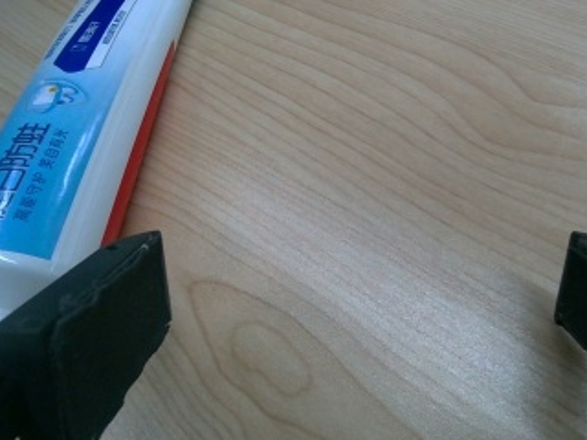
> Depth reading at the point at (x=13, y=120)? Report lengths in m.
It's about 0.117 meters away.
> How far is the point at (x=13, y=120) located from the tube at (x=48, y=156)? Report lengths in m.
About 0.019 meters apart.
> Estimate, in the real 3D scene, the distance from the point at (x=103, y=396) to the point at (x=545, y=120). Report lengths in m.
~0.144 meters
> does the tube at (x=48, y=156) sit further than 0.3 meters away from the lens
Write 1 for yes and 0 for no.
0
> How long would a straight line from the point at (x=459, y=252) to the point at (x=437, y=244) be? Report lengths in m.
Approximately 0.006 meters.
